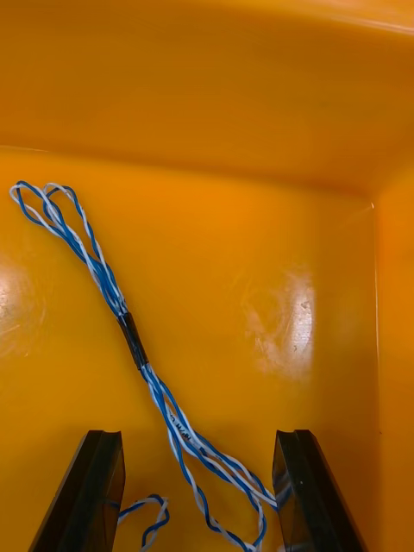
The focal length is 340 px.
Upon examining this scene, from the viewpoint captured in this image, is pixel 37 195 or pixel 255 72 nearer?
pixel 255 72

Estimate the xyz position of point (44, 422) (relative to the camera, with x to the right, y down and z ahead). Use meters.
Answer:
(-0.050, 0.047, 0.109)

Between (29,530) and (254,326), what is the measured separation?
9.5cm

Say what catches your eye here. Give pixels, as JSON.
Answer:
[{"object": "cable", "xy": [130, 336]}]

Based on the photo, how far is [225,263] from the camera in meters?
0.129

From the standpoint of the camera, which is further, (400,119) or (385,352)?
(385,352)

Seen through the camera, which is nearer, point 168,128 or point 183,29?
point 183,29

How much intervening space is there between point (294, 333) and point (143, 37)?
0.104 m

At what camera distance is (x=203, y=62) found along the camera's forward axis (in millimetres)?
89

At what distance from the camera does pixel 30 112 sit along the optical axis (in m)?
0.111

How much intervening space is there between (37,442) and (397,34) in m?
0.150

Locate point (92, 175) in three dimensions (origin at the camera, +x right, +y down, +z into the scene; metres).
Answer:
(-0.041, -0.038, 0.129)

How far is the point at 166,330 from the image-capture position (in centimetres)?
12.1

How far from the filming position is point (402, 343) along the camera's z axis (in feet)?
0.392

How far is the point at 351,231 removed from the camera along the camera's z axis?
0.139 metres

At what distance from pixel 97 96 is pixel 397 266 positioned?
0.389ft

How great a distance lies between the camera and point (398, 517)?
0.365 ft

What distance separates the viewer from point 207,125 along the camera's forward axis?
0.112 meters
